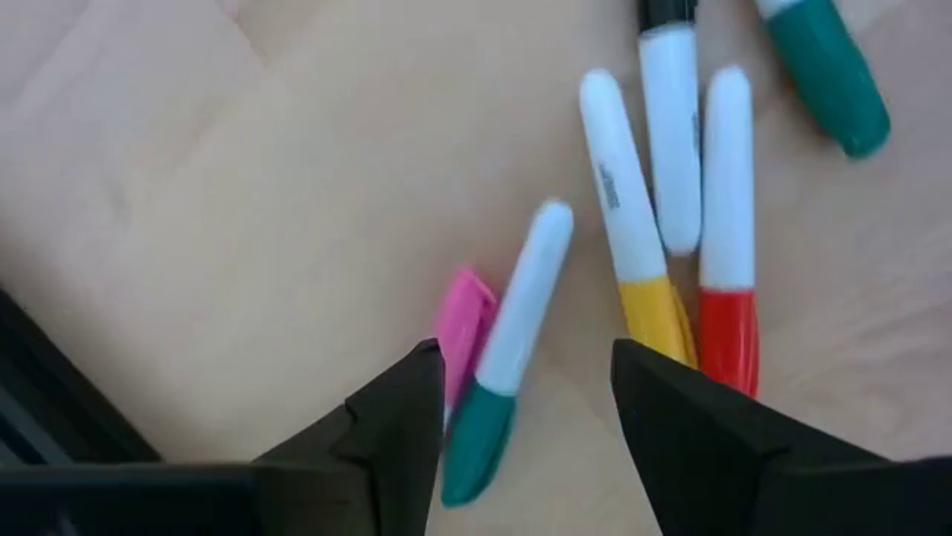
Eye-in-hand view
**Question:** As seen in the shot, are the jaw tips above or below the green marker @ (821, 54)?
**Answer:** Below.

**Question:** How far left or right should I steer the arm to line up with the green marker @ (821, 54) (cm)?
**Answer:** 6.8 cm right.

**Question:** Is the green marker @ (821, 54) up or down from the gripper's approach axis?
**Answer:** Up.

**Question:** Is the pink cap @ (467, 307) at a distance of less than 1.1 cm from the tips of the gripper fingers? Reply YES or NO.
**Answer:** NO.

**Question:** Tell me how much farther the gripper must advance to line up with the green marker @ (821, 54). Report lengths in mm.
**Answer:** Approx. 24 mm.

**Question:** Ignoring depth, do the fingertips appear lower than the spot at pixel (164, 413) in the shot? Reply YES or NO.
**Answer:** NO.

